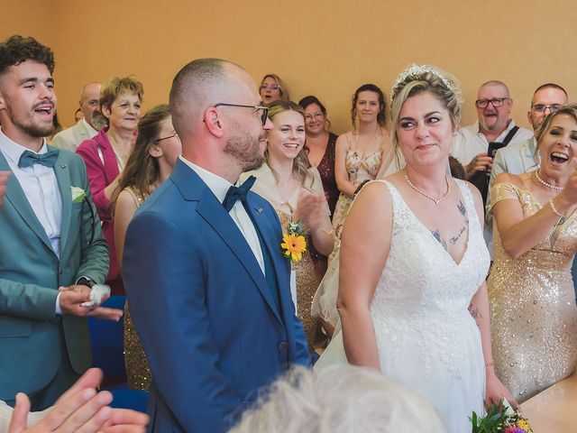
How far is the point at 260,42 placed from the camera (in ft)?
22.2

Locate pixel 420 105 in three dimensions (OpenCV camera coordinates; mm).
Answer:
(450, -376, 2014)

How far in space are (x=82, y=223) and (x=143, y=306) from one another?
3.60 feet

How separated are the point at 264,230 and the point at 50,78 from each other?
48.1 inches

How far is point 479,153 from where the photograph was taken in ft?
15.1

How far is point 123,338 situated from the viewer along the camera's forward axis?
257 centimetres

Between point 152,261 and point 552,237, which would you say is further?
point 552,237

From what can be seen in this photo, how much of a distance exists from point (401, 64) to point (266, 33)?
1.79 m

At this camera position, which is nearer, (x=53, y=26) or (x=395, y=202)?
(x=395, y=202)

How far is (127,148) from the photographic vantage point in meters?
4.10

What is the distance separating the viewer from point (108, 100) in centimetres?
416

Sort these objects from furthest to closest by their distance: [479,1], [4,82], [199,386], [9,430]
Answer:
[479,1], [4,82], [199,386], [9,430]

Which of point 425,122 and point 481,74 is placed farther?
point 481,74

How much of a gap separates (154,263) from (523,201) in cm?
176

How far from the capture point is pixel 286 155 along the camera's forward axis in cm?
356

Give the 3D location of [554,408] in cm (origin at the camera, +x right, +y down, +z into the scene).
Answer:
(90, 65, 202)

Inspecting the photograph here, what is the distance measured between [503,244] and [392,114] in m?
0.81

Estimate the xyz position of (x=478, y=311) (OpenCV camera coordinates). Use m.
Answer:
(0.70, 0.35, 2.19)

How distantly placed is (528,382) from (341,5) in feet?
15.0

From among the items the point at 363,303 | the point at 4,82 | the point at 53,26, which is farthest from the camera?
the point at 53,26

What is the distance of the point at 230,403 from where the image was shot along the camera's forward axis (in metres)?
1.42

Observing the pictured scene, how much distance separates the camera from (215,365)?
1458mm

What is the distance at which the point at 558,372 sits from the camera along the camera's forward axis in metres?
2.49
